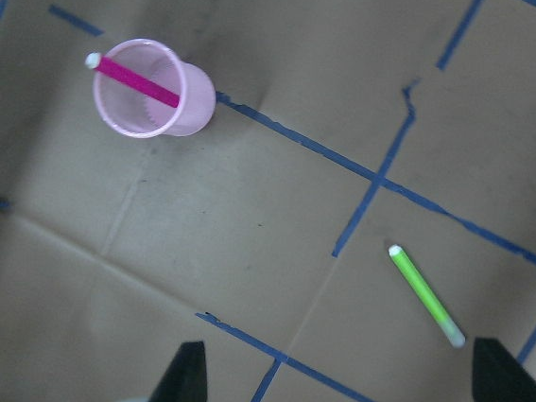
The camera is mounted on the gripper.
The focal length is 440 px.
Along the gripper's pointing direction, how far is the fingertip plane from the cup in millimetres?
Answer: 302 millimeters
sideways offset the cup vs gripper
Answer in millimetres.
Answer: left by 126 millimeters
